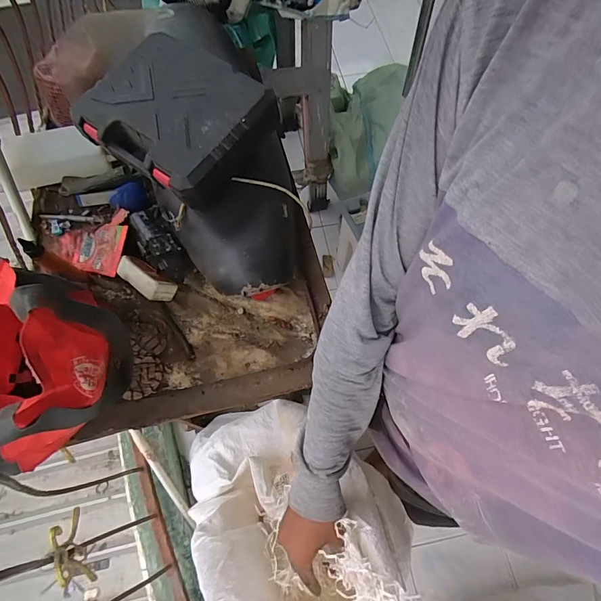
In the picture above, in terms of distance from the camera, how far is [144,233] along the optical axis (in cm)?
68.0

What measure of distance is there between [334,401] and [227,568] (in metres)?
0.42

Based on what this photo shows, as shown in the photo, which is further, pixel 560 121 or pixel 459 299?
pixel 459 299

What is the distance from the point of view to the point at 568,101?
6.50 inches

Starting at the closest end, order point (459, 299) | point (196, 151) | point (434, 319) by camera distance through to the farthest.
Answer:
point (459, 299) < point (434, 319) < point (196, 151)

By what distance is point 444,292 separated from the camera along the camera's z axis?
0.25 metres

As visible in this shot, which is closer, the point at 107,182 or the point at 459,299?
the point at 459,299

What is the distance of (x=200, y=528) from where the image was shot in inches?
33.25

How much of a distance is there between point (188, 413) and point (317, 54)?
1023 millimetres

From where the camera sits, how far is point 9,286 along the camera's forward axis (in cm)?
40.9

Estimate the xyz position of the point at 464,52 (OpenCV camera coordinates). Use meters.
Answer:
(0.084, -0.127, 0.195)

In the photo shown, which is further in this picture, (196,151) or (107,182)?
(107,182)

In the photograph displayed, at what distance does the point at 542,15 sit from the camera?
0.17m

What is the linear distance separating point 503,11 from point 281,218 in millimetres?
535

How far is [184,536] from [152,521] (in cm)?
12.3

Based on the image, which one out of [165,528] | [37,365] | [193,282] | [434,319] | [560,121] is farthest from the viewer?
[165,528]

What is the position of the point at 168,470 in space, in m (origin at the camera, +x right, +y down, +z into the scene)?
(-0.398, 0.509, 1.145)

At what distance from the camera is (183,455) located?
1283 mm

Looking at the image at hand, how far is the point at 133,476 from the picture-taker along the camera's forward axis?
1.11 meters

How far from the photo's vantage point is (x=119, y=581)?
2040mm

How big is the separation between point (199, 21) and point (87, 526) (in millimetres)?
2383

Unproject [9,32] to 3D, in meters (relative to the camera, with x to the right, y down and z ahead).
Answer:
(-0.704, -0.649, 0.923)

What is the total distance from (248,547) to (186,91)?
0.83m
